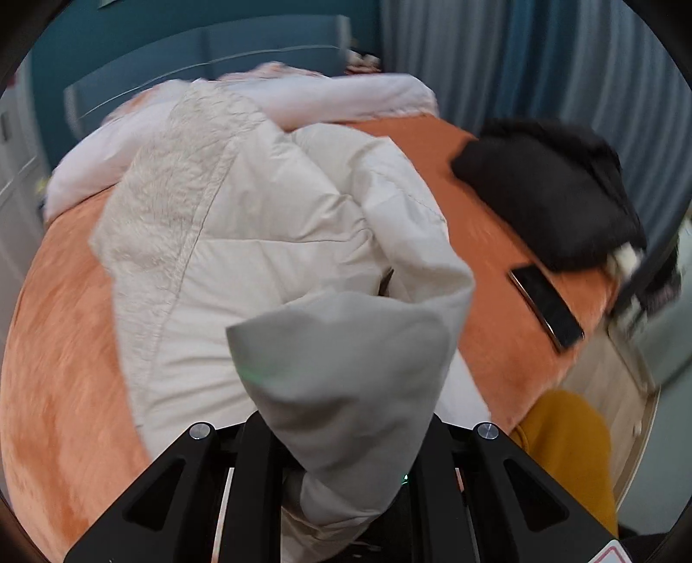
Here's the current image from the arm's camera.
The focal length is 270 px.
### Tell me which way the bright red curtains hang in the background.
The curtains hang vertically, but they are blue-grey rather than bright red.

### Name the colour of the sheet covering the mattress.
The sheet on the mattress is orange.

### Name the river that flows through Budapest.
The Danube flows through Budapest.

### I'd like the distance from the camera to the spot at pixel (493,168). Round it.
49 centimetres.

### distance from camera to the phone at pixel (546,305)? Round it.
35 centimetres.

### Camera distance of the spot at pixel (478,252)? Round it.
41 centimetres.

### Estimate the distance that separates the spot at pixel (493,168) and the phone at pixel (546,305). Round it.
33 centimetres.

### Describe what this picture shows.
A black gripper holds up part of a pale garment or cover spread over a bed, with a phone and a dark bundle of fabric lying nearby.

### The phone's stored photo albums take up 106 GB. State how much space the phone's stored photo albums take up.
The phone's stored photo albums take up 106 GB.

